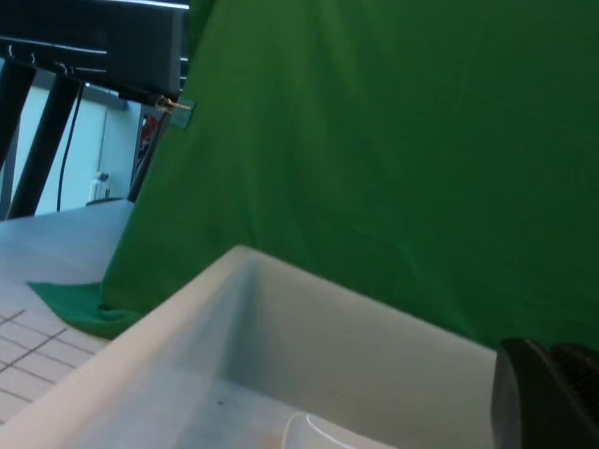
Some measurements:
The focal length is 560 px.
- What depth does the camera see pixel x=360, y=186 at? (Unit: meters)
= 0.661
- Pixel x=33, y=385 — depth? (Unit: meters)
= 0.505
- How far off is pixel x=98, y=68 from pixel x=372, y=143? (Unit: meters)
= 0.437
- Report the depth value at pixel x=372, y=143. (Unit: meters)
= 0.656
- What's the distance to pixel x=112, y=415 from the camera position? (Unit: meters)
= 0.250
